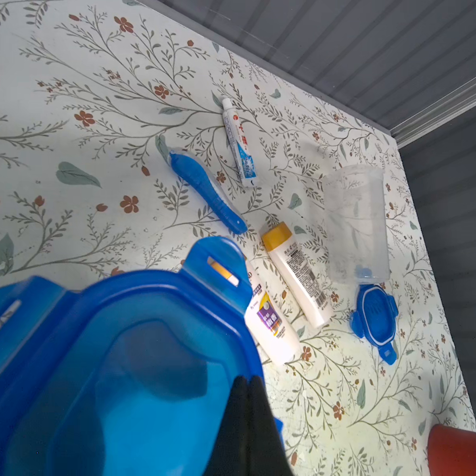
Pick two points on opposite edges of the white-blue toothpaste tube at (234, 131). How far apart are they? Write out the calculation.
Physical size ~ 10.6 cm
Edge pixels: (224, 96), (251, 186)
Size in pixels = sqrt((251 - 224)**2 + (186 - 96)**2) = 94 px
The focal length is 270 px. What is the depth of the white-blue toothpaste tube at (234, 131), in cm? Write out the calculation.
Distance = focal length * physical size / size in pixels = 270 * 10.6 / 94 = 30.4 cm
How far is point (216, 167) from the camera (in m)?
0.304
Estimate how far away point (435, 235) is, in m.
0.608
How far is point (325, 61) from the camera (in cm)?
46.8
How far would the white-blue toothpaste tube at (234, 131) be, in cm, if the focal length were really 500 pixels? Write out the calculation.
Distance = focal length * physical size / size in pixels = 500 * 10.6 / 94 = 56.4 cm
